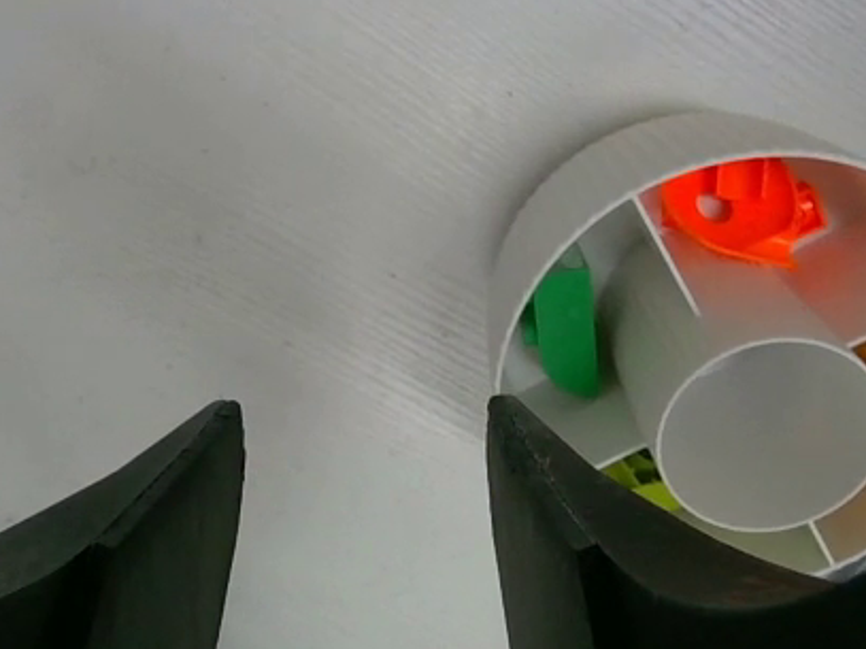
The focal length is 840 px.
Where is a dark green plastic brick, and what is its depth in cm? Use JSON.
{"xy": [564, 324], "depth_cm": 28.3}
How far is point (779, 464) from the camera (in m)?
0.25
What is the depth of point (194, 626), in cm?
11.2
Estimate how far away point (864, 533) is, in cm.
27.1
